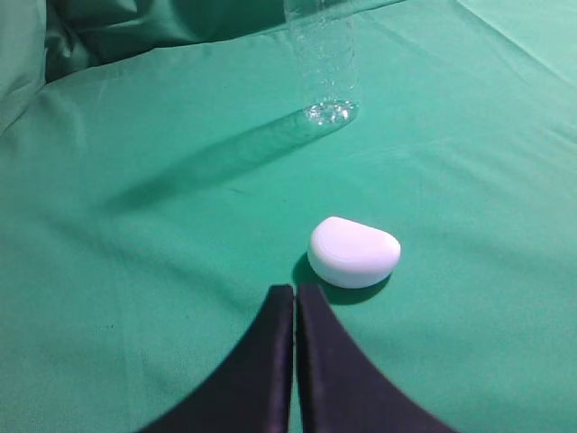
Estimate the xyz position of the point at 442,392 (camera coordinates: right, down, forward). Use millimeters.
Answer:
(80, 100, 234)

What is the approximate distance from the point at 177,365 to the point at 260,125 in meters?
0.252

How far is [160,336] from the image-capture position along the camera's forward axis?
296 mm

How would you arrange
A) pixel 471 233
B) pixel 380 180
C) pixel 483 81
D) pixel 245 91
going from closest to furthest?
pixel 471 233 < pixel 380 180 < pixel 483 81 < pixel 245 91

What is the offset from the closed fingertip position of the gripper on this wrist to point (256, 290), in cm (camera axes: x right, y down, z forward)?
(-2.4, 2.9, 18.3)

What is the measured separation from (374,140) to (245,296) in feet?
0.609

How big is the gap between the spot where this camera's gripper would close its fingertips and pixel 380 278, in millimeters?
163

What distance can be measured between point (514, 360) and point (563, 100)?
25.6 cm

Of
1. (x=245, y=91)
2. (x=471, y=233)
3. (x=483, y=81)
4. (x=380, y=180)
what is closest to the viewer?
(x=471, y=233)

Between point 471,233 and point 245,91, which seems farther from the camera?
point 245,91

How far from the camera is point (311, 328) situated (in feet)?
0.303

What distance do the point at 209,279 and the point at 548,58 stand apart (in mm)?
389

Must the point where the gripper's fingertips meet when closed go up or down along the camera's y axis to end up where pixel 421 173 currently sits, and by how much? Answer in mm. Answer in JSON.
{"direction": "up", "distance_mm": 54}

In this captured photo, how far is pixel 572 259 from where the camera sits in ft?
0.890

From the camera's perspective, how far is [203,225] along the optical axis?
0.362m

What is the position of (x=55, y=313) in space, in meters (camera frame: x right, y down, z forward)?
(-0.172, 0.082, 0.330)

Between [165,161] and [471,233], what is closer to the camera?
[471,233]

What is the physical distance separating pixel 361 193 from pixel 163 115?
0.269 meters

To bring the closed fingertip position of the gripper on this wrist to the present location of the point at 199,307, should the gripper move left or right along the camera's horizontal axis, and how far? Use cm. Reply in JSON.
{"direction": "left", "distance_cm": 6.3}

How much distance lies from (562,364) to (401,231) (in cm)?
12.2

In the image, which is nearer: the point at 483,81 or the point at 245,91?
the point at 483,81

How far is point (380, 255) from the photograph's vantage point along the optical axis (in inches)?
10.63

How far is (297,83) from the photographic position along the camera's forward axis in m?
0.500

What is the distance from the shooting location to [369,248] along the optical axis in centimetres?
27.2

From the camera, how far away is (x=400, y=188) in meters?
0.346

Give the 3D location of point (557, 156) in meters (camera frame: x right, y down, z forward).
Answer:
(0.202, -0.034, 0.337)

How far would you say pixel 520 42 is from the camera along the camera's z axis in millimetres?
468
